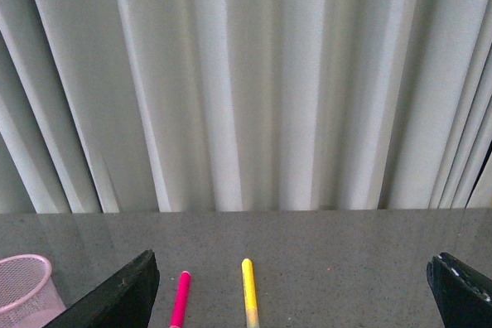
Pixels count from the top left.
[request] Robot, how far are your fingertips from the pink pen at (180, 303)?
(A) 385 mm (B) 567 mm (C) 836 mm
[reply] (A)
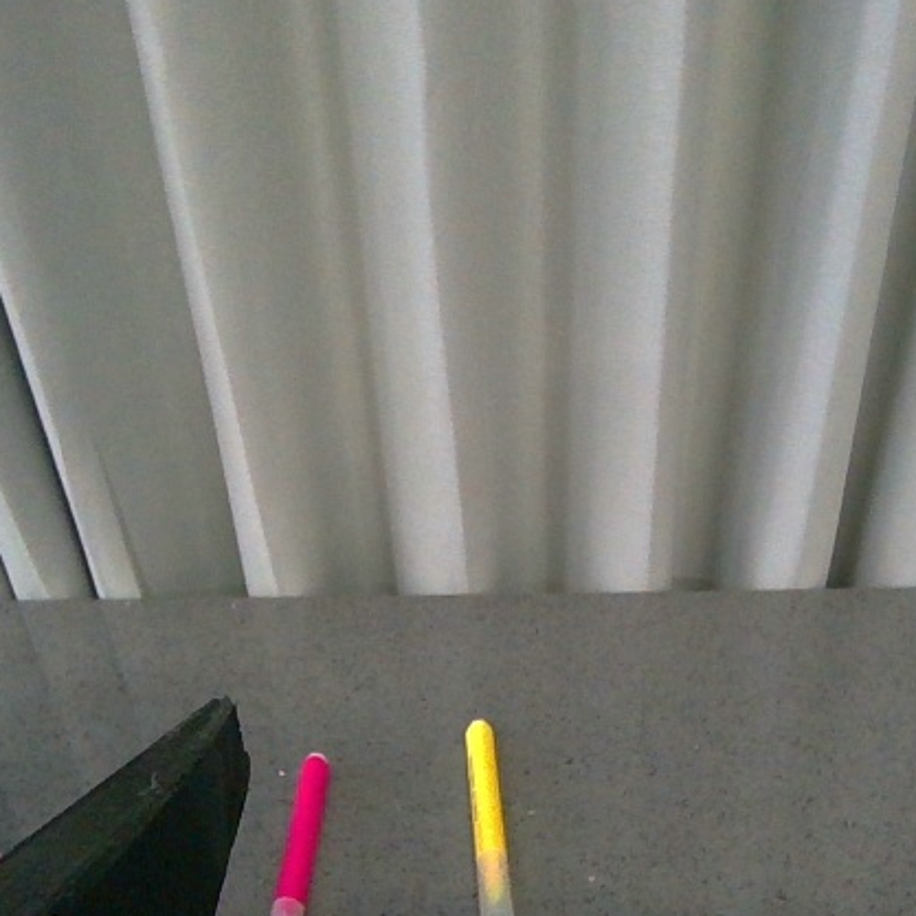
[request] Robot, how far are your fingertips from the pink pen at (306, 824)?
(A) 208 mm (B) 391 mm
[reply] (B)
